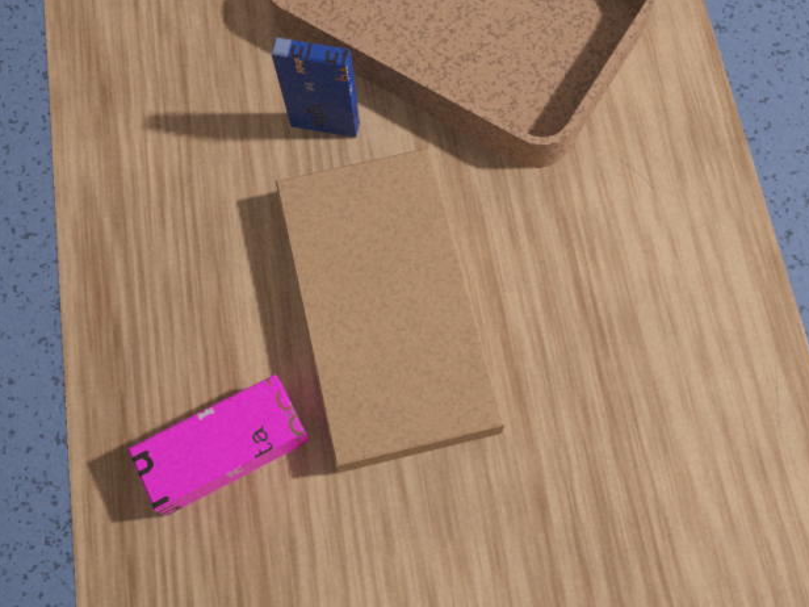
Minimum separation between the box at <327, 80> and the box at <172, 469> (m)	0.115
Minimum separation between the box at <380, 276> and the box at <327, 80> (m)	0.021
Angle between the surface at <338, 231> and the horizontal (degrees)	0
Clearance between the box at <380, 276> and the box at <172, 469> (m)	0.009
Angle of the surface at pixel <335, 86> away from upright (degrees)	0
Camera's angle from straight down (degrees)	18
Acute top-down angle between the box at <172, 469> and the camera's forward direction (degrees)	66
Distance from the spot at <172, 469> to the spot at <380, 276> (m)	0.109
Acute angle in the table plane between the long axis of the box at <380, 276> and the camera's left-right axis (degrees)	77
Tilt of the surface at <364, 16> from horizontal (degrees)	0
